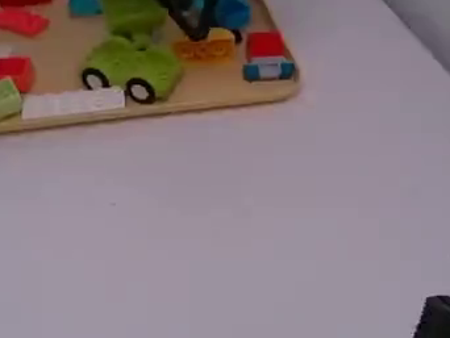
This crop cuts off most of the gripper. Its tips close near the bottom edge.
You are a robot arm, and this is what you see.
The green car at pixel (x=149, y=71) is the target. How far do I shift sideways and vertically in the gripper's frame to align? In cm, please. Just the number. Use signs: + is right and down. (-2.2, 8.2)
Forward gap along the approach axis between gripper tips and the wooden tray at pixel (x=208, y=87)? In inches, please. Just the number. 16.1
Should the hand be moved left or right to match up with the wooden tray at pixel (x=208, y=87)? right
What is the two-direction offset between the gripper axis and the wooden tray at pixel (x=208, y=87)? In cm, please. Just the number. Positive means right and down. (3.5, 10.2)
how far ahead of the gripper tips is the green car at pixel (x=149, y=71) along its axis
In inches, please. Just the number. 15.6
